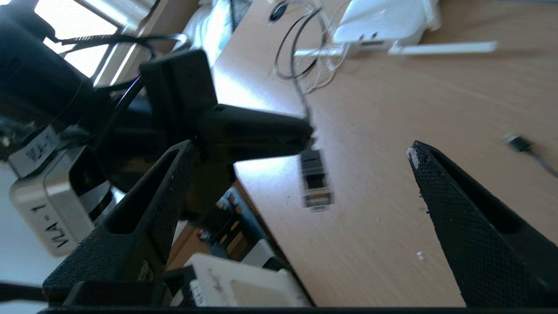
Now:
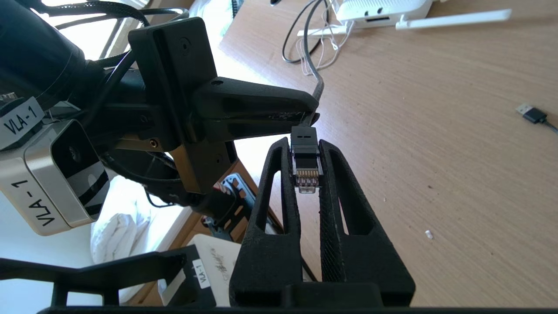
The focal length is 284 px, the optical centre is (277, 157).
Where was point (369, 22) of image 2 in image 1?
[364, 46]
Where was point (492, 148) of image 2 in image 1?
[481, 174]
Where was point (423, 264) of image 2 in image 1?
[415, 285]
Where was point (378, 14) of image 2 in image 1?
[373, 38]
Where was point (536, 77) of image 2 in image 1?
[520, 107]
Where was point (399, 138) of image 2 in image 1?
[392, 160]
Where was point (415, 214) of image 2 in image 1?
[407, 235]
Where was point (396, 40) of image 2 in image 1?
[389, 64]
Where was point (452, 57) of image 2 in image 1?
[442, 83]
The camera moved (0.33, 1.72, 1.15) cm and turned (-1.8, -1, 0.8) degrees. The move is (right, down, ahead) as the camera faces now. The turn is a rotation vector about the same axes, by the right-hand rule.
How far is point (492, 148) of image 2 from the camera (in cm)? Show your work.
Match in image 1: (481, 174)
Lens distortion: small
With the camera's turn undone = (481, 174) rotated by (1.8, 1, -0.8) degrees = (489, 162)
Disparity in y = 162 - 148 = 14 px
Pixels from centre = 162 - 157 = 5 px
Depth = (focal length * move down - pixels from centre * move ahead) / disparity = (284 * 1.72 - 5 * 1.15) / 14 = (488.48 - 5.75) / 14 = 482.73 / 14 = 34.5 cm
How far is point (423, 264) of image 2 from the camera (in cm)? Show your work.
Match in image 1: (415, 285)
Lens distortion: small
With the camera's turn undone = (415, 285) rotated by (1.8, 1, -0.8) degrees = (421, 274)
Disparity in y = 274 - 264 = 10 px
Pixels from centre = 274 - 157 = 117 px
Depth = (focal length * move down - pixels from centre * move ahead) / disparity = (284 * 1.72 - 117 * 1.15) / 10 = (488.48 - 134.55) / 10 = 353.93 / 10 = 35.4 cm
